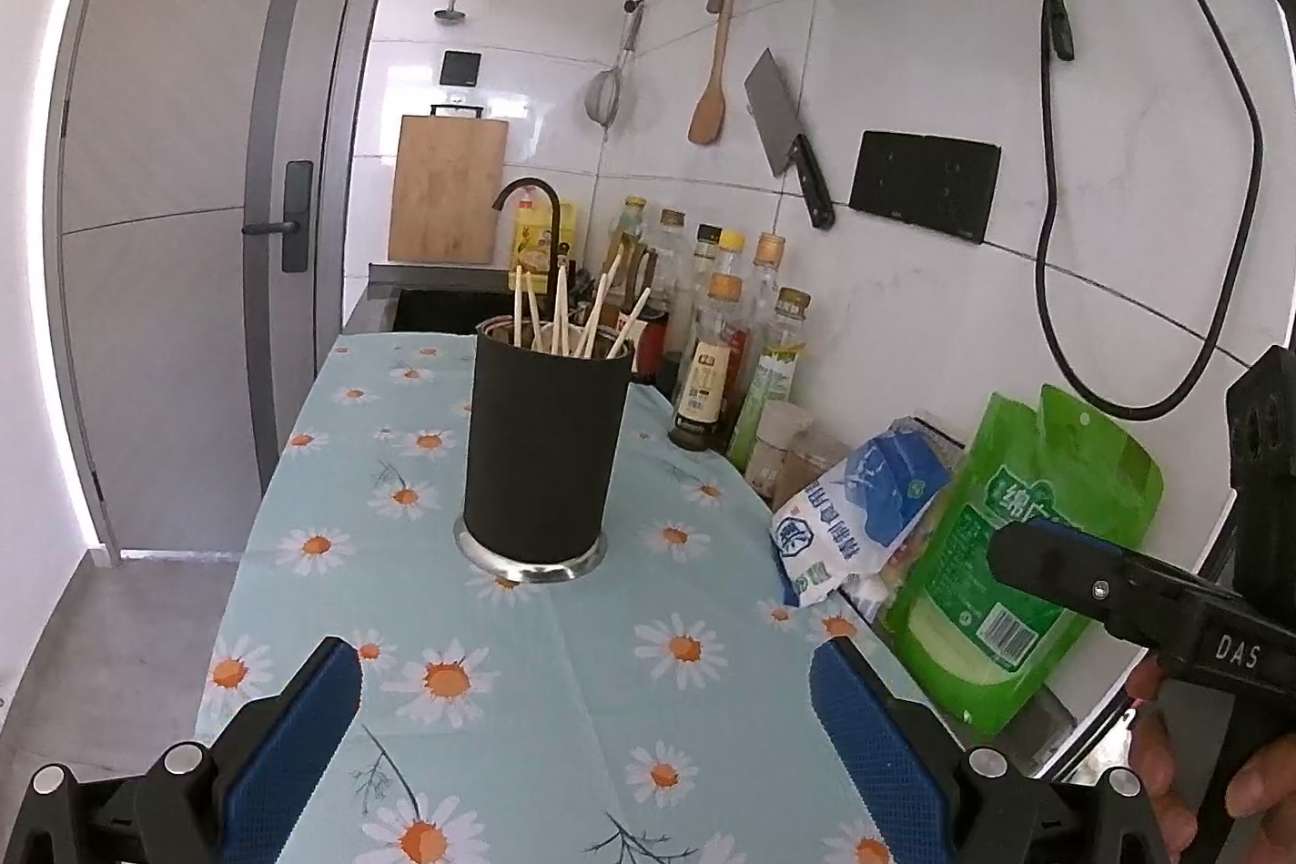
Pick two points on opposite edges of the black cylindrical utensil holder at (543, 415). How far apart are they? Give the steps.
Actual size ≈ 9.9 cm
Opposite edges: (469, 444), (614, 459)
Size in the image = √((614 - 469)² + (459 - 444)²) = 146 px
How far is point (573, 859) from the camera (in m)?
0.22
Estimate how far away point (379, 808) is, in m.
0.23
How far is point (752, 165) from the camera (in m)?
0.63
